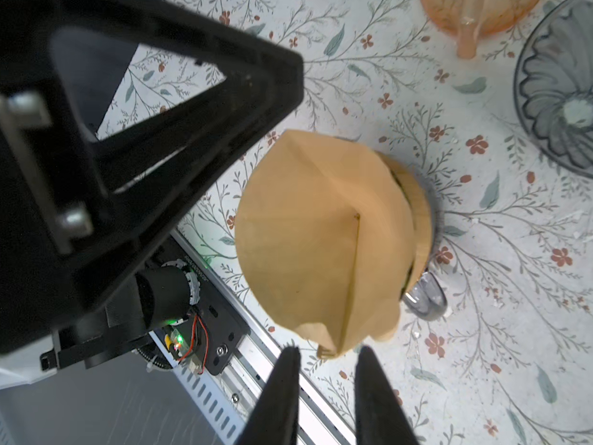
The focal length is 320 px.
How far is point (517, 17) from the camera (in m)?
0.264
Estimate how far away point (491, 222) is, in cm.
27.4
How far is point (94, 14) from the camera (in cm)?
5.6
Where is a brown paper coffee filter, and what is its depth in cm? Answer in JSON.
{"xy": [316, 258], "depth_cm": 18.4}
